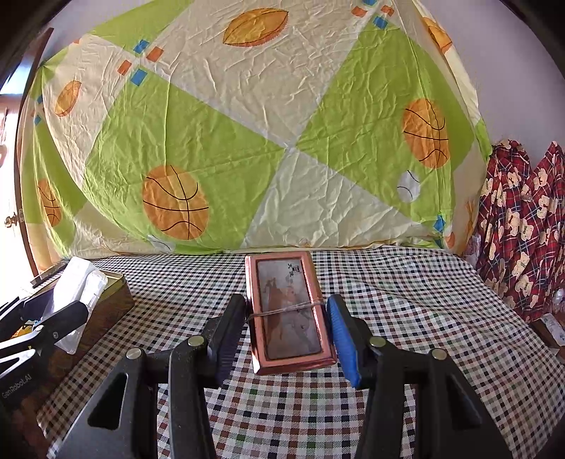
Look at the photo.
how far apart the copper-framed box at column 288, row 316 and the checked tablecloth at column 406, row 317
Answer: That's roughly 8 inches.
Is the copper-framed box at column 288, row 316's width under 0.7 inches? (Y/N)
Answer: N
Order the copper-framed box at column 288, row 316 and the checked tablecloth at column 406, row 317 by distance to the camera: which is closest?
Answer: The copper-framed box.
